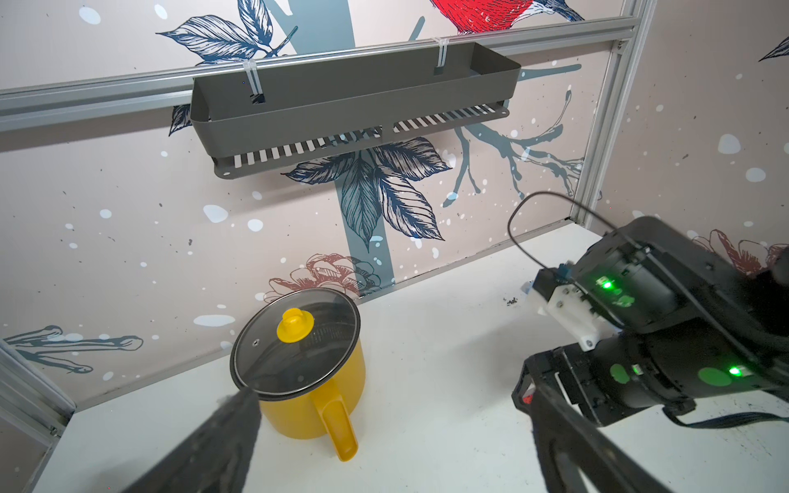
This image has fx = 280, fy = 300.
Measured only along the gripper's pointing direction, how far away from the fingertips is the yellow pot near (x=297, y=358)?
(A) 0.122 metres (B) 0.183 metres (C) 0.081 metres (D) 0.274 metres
(B)
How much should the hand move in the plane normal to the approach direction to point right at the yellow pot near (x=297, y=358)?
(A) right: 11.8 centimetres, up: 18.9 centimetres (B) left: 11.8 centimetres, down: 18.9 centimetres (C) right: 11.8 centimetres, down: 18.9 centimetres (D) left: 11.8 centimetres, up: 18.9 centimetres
(B)
